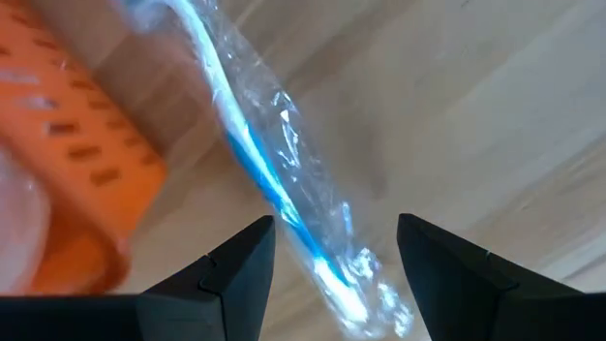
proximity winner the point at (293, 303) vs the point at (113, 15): The point at (113, 15)
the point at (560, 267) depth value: 11.6 cm
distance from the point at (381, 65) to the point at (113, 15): 7.9 cm
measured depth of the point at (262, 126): 9.9 cm
